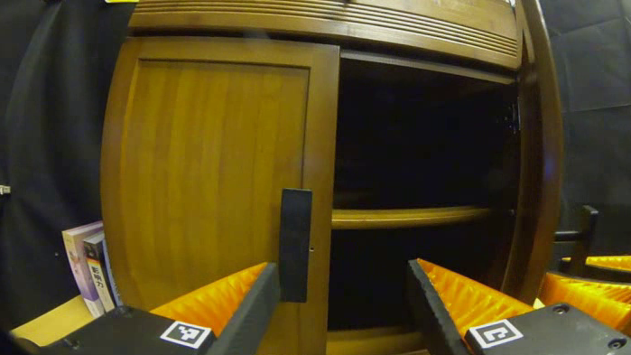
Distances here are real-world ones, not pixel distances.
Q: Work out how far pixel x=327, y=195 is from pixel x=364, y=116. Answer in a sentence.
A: A string stretched from pixel x=327, y=195 to pixel x=364, y=116 would measure 38.3 cm.
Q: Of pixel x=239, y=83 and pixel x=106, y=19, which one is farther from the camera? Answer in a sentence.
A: Of pixel x=106, y=19 and pixel x=239, y=83, the camera is farther from pixel x=106, y=19.
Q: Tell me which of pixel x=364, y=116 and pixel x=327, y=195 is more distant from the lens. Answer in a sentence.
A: Of the pair pixel x=364, y=116 and pixel x=327, y=195, the one farther out is pixel x=364, y=116.
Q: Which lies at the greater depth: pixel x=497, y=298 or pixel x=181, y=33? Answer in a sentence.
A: Depth comparison of pixel x=497, y=298 and pixel x=181, y=33: the farther is pixel x=181, y=33.
